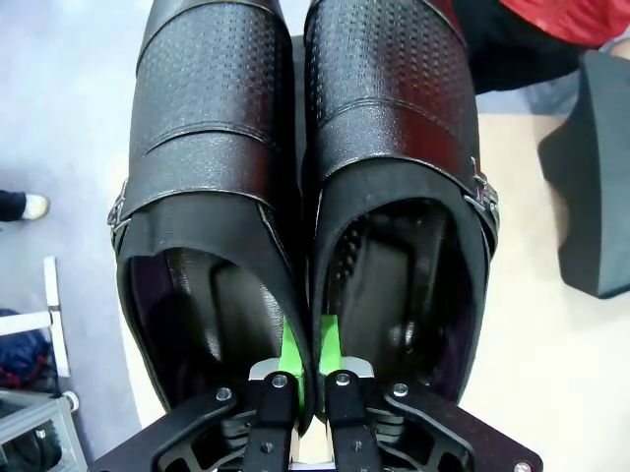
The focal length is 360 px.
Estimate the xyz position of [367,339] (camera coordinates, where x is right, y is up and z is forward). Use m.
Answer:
(0.023, -0.043, 0.152)

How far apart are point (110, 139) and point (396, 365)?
1.530 metres

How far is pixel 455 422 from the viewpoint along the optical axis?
0.268 feet

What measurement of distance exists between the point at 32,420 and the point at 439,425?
4.768ft

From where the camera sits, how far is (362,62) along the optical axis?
12.8 cm

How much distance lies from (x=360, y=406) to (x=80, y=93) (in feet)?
5.927

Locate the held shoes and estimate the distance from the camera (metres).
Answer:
[213, 197], 0.109 metres

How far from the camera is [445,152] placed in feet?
0.376

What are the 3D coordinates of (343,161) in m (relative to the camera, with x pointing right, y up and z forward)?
(0.010, 0.027, 0.118)

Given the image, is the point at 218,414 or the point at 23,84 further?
the point at 23,84

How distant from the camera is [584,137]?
0.882 feet

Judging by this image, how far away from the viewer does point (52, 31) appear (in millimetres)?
1352

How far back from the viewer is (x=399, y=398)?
0.312 ft

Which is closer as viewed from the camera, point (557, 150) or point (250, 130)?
point (250, 130)

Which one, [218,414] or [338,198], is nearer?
[218,414]

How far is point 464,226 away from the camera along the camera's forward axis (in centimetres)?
11.3

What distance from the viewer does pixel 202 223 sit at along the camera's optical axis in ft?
0.341

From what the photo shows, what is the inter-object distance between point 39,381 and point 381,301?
172.5cm
